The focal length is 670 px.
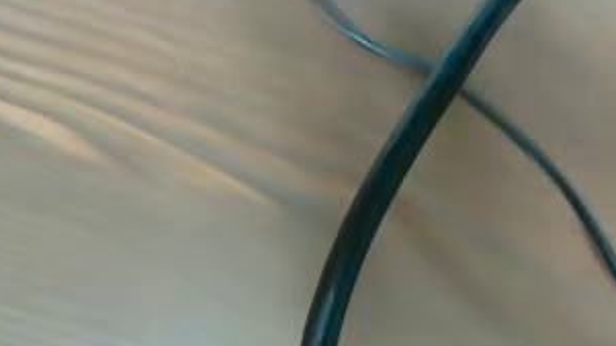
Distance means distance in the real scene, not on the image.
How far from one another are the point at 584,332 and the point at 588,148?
84 mm

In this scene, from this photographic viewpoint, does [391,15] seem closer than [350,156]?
No

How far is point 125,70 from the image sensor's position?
311 mm

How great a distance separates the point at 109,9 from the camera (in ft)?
1.054

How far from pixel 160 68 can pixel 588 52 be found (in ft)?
0.672

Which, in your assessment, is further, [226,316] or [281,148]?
[281,148]

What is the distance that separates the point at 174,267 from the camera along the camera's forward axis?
0.926ft

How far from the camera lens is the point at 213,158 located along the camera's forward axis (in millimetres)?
298

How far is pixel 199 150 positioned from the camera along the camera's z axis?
299 mm

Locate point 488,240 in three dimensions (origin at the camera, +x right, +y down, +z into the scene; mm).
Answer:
(78, 29, 290)

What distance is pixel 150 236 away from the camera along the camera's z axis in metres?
0.286

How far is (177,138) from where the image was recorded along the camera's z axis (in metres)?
0.301

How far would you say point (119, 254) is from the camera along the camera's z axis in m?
0.283

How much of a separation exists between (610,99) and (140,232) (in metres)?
0.225

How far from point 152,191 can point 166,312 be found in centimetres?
5.3

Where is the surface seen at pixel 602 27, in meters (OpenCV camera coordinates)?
(0.144, -0.071, 0.326)

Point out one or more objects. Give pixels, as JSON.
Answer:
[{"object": "black cable", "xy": [418, 119]}]

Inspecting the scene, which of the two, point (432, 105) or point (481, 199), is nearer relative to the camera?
point (432, 105)
